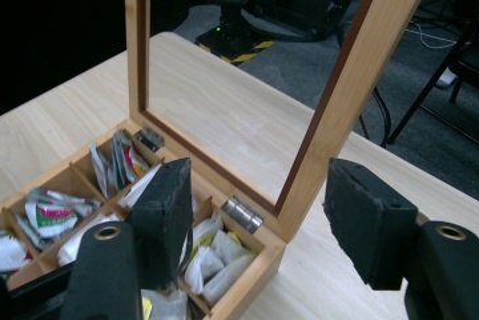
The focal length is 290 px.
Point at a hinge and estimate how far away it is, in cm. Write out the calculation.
Pixel: (237, 210)
Opposite edges: (228, 201), (258, 227)
Size in pixels = sqrt((258 - 228)^2 + (227 - 201)^2) = 40 px
Actual size: about 3.7 cm
Depth = focal length * actual size / size in pixels = 290 * 3.7 / 40 = 26.8 cm
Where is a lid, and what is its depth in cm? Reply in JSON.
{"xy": [229, 140], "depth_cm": 27.3}
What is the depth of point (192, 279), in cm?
22.9
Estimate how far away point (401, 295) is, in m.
0.285
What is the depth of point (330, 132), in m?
0.182
